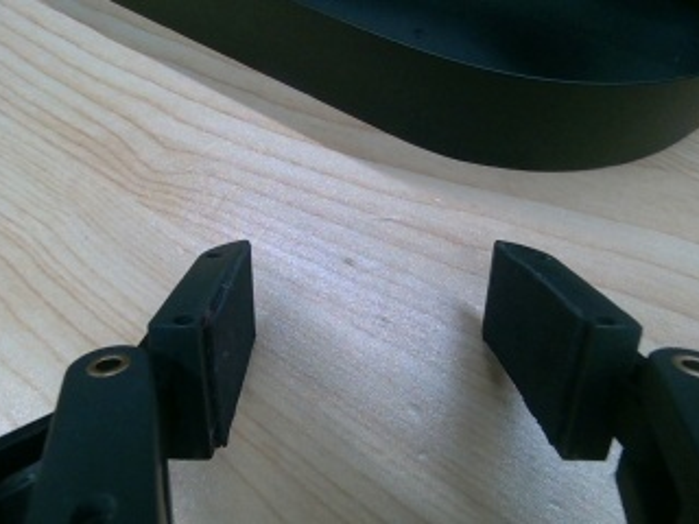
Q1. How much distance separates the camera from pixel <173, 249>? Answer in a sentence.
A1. Pixel <173, 249> lies at roughly 11.7 centimetres from the camera.

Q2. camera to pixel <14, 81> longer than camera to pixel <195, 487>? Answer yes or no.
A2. Yes

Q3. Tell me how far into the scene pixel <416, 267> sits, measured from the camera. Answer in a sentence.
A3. Measured from the camera, pixel <416, 267> is 11.7 centimetres away.

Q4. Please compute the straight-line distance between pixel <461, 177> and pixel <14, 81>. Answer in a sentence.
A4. The estimated distance from pixel <14, 81> to pixel <461, 177> is 14.2 centimetres.

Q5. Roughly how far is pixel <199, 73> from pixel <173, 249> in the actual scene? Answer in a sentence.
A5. Measured in 3D, the distance from pixel <199, 73> to pixel <173, 249> is 6.6 centimetres.

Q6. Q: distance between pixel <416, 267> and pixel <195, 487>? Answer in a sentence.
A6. The real-world distance between pixel <416, 267> and pixel <195, 487> is approximately 6.8 centimetres.

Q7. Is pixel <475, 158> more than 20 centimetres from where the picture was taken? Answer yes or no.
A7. No

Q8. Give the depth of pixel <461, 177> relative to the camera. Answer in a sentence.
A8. The z-distance from the camera to pixel <461, 177> is 13.1 centimetres.

